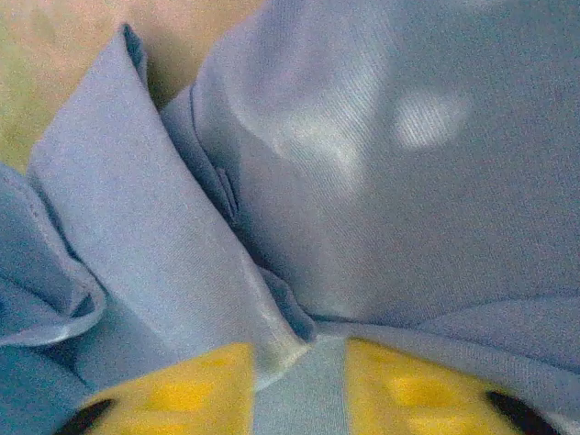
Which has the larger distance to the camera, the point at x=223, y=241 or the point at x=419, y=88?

The point at x=223, y=241, by depth.

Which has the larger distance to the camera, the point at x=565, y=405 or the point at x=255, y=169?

The point at x=255, y=169, by depth.

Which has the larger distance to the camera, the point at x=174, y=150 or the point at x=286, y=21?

The point at x=174, y=150, by depth.

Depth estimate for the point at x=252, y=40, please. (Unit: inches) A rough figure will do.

I'd say 3 inches.

